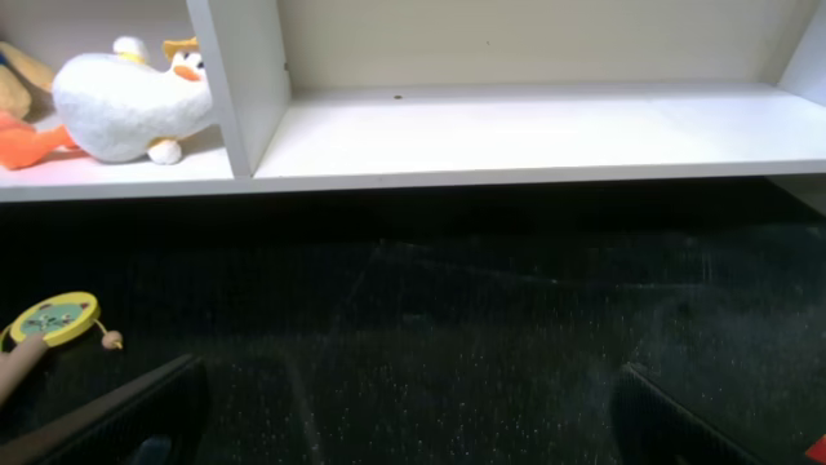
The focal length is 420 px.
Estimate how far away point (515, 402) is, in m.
0.257
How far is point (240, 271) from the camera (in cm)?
35.4
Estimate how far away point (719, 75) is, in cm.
45.8
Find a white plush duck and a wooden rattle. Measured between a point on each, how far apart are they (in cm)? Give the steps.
White plush duck: pixel (130, 107), depth ≈ 28.5 cm
Wooden rattle: pixel (61, 317), depth ≈ 29.4 cm
Gap in the image plane ≈ 15.4 cm
Depth gap = 29.4 - 28.5 = 0.9 cm
Total distance = sqrt(gap in the image plane^2 + depth gap^2) = sqrt(15.4^2 + 0.9^2) = 15.4 cm
